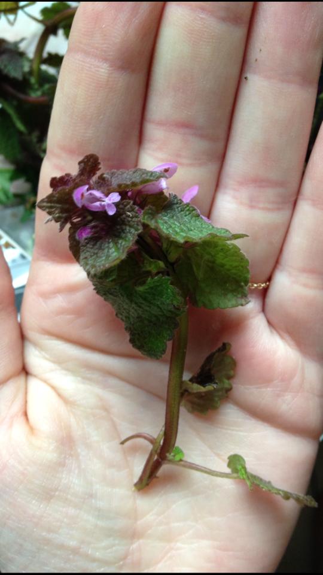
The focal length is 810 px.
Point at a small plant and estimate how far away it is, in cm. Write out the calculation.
Pixel: (160, 286)
Endpoints: (93, 154), (250, 487)
Apparent size = √((250 - 93)² + (487 - 154)²) = 368 px
Physical size ≈ 8.8 cm
Depth = focal length × physical size / apparent size = 810 × 8.8 / 368 = 19.4 cm
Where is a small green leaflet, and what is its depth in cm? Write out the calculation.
Pixel: (265, 484)
Endpoints: (228, 463), (316, 506)
Apparent size = √((316 - 228)² + (506 - 463)²) = 98 px
Physical size ≈ 2.5 cm
Depth = focal length × physical size / apparent size = 810 × 2.5 / 98 = 20.7 cm
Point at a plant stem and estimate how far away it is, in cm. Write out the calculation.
Pixel: (170, 407)
Endpoints: (145, 486), (186, 310)
Apparent size = √((186 - 145)² + (486 - 310)²) = 181 px
Physical size ≈ 4.6 cm
Depth = focal length × physical size / apparent size = 810 × 4.6 / 181 = 20.6 cm
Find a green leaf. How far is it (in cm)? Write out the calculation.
Pixel: (182, 222)
Endpoints: (144, 211), (243, 236)
Apparent size = √((243 - 144)² + (236 - 211)²) = 102 px
Physical size ≈ 2.3 cm
Depth = focal length × physical size / apparent size = 810 × 2.3 / 102 = 18.3 cm
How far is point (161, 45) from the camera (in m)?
0.21
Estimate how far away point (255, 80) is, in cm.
21.6
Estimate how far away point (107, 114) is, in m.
0.21
